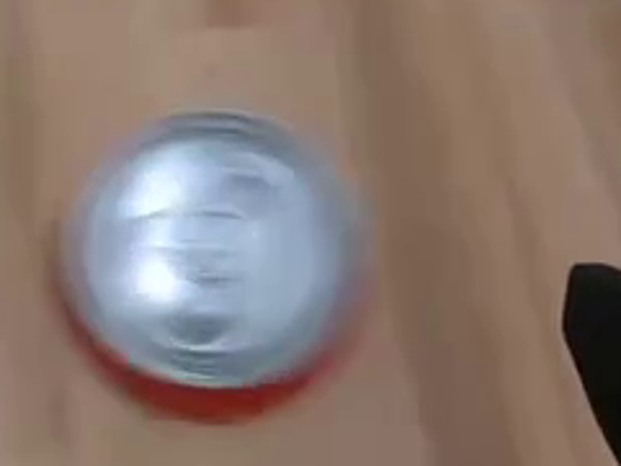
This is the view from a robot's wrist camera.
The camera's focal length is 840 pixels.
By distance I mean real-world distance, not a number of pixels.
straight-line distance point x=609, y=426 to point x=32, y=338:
0.20 metres
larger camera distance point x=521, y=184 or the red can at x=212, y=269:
point x=521, y=184
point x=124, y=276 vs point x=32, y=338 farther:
point x=32, y=338
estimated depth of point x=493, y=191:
0.31 metres
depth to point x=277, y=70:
0.30 metres
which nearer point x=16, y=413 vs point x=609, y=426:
point x=609, y=426
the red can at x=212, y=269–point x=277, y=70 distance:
0.16 metres
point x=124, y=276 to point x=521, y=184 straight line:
0.19 metres
